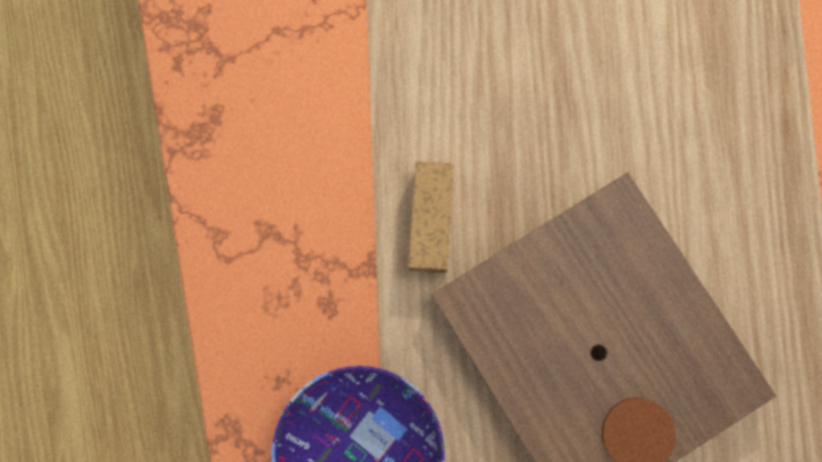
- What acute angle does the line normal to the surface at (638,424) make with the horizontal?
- Approx. 90 deg.
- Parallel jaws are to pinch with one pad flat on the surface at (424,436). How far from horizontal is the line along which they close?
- Approx. 42 deg.
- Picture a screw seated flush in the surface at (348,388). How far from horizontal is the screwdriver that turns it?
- Approx. 47 deg.
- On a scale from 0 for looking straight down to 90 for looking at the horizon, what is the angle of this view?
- Approx. 6 deg.
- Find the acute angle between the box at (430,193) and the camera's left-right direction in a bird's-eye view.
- Approx. 86 deg.
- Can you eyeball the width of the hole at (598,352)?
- Approx. 0.5 inches.
